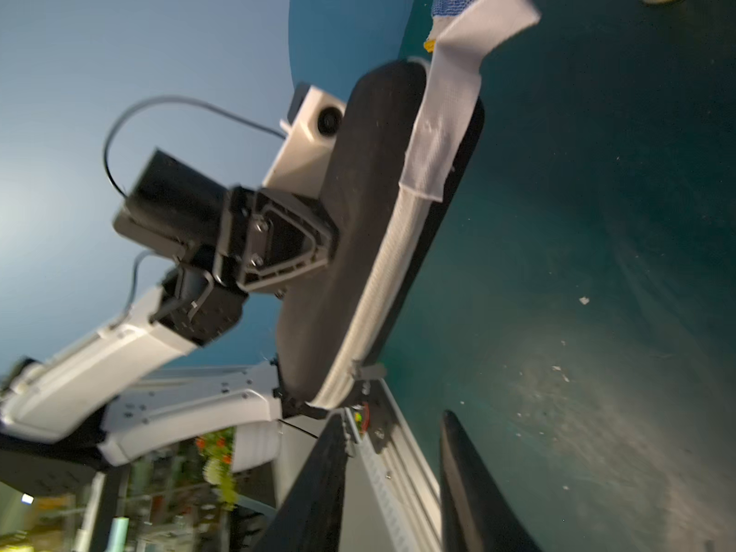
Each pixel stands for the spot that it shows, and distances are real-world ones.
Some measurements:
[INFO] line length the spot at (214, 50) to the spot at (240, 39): 0.05 metres
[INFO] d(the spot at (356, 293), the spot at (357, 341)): 0.02 metres
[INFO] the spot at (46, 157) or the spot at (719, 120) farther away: The spot at (46, 157)
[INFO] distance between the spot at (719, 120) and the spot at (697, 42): 0.06 metres
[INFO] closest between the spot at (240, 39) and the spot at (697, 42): The spot at (697, 42)
